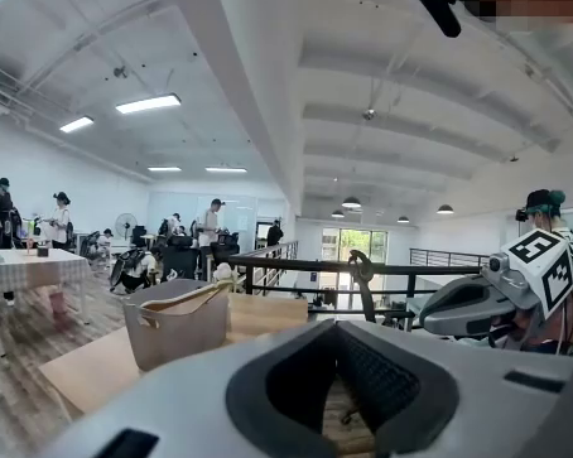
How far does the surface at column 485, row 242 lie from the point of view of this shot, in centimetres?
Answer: ~359.6 centimetres.
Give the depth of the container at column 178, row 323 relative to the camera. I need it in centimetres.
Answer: ~47.2 centimetres.
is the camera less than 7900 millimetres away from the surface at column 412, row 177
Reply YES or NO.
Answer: YES.
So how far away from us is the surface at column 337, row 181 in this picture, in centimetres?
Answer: ~545.2 centimetres.
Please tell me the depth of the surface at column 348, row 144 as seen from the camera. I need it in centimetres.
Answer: ~447.4 centimetres.
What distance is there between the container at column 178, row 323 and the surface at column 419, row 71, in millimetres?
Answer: ~3517 millimetres.
